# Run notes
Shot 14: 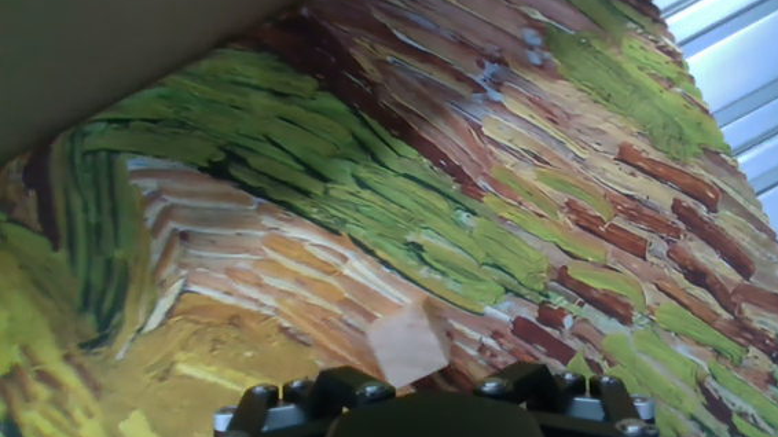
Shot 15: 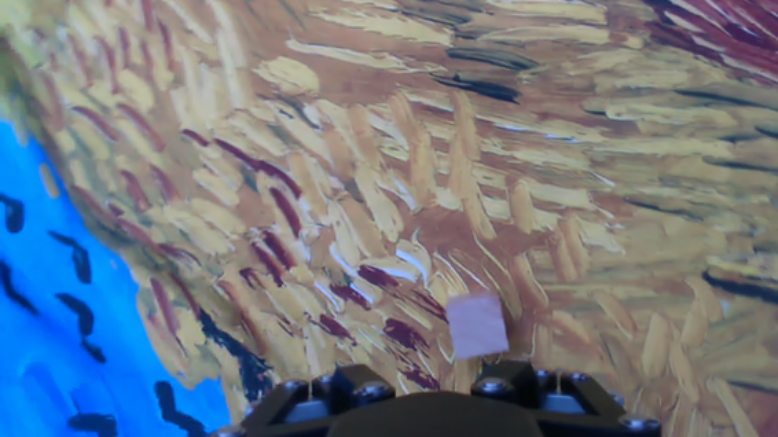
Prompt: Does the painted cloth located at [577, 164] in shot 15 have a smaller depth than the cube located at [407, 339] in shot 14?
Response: Nope.

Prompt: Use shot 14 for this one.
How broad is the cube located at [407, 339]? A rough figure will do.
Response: Roughly 3 centimeters.

